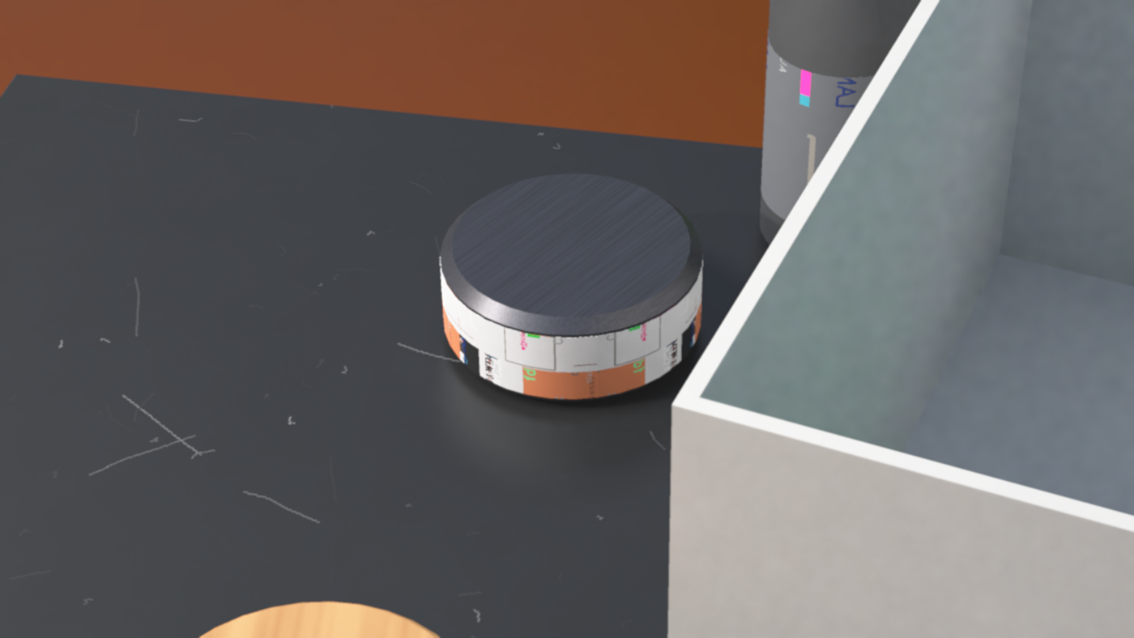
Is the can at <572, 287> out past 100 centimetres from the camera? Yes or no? no
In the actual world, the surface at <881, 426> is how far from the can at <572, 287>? approximately 11.4 centimetres
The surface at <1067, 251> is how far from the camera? approximately 77.7 centimetres
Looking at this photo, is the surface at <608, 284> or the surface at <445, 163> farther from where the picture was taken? the surface at <445, 163>
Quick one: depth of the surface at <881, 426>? approximately 67.0 centimetres
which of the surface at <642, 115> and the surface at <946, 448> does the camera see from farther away the surface at <642, 115>
